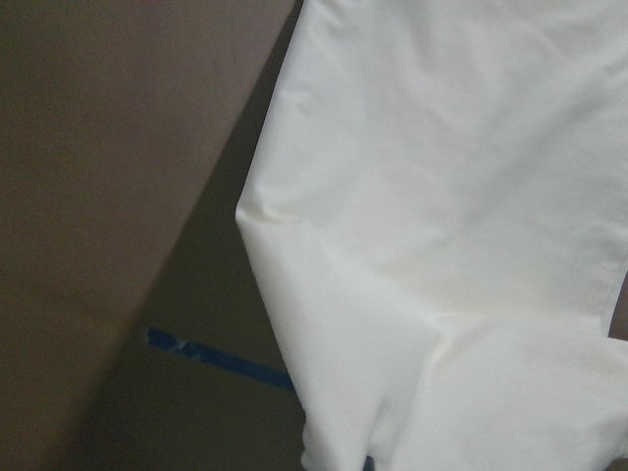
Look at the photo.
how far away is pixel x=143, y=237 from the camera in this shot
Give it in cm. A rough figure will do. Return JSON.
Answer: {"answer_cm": 27}
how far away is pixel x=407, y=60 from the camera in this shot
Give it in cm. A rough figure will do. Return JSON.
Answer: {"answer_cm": 31}
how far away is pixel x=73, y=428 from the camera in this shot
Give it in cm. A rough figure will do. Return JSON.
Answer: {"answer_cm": 27}
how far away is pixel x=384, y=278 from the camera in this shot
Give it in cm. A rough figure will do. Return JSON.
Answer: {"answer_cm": 32}
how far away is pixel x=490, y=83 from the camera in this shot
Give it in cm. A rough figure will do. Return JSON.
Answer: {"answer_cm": 33}
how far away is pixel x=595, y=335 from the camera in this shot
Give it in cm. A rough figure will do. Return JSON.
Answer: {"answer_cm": 37}
